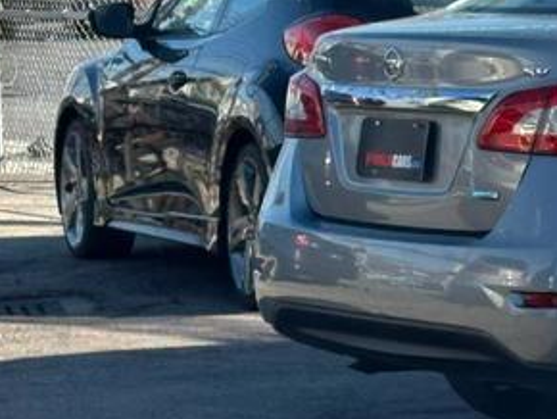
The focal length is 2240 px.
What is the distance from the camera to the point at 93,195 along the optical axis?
11.1 m

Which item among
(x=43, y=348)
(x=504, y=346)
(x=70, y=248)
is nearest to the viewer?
(x=504, y=346)

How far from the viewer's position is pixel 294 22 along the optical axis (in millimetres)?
9040

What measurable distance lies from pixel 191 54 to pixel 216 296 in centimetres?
120

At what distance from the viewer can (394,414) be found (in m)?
7.67

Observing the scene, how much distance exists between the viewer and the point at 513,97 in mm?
6007

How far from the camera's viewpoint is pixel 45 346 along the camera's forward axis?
897 centimetres

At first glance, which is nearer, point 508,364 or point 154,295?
point 508,364

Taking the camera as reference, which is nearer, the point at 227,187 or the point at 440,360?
the point at 440,360

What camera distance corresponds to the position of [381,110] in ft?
21.2

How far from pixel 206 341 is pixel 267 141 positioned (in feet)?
2.76

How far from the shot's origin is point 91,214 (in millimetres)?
11127

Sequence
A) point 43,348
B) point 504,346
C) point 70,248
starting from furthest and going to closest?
point 70,248, point 43,348, point 504,346

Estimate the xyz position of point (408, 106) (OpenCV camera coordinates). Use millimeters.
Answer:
(366, -290, 6344)

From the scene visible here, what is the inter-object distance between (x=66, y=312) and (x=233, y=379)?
6.54 feet

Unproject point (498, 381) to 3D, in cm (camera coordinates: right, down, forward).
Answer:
(61, 48, 620)

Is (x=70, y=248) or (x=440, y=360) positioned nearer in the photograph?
(x=440, y=360)

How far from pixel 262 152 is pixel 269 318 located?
7.43 feet

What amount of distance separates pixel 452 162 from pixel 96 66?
5040 mm

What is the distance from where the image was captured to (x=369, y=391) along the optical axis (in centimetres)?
804

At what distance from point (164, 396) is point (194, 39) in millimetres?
2349

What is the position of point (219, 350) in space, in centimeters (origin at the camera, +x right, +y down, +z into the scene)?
(-23, 55, 879)

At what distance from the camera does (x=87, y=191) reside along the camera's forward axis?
11210mm
